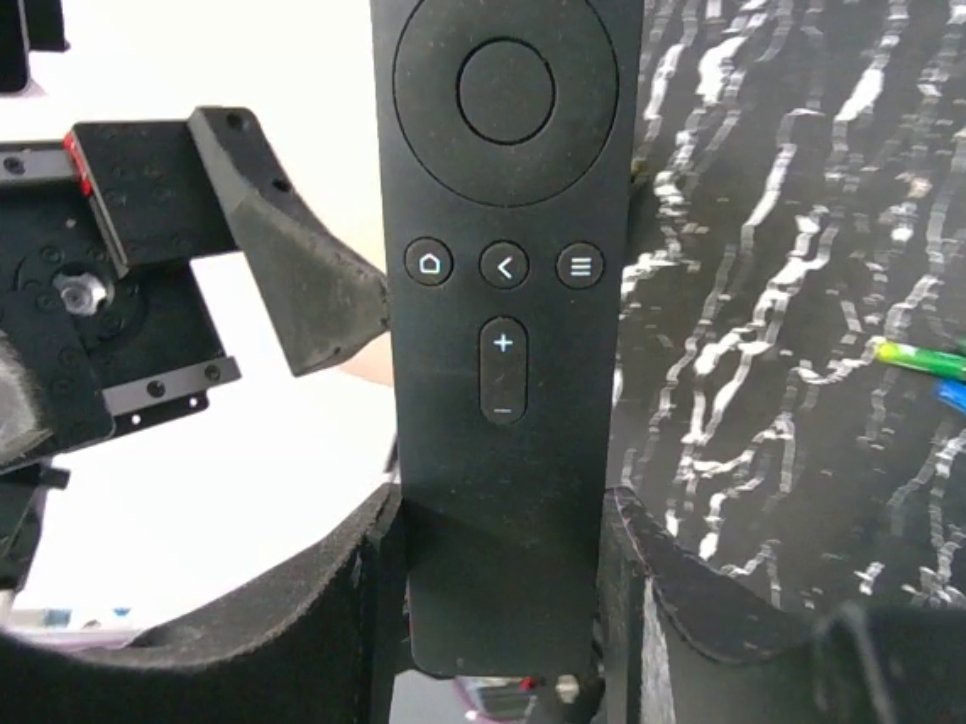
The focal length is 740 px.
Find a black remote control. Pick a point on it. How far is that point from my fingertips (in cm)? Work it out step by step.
Where the fingertips would meet: at (505, 500), depth ≈ 14.9 cm
Black remote control: at (504, 75), depth ≈ 10.4 cm
Forward = object depth − fingertip depth = 10.4 − 14.9 = -4.5 cm
Right of the fingertips ≈ 0.2 cm
Down from the fingertips ≈ -6.6 cm
Total distance = √(forward² + right² + down²) = √((-4.5)² + 0.2² + (-6.6)²) = 8.0 cm
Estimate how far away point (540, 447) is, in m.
0.13
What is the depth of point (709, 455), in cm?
43.2
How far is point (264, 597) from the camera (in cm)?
8.7
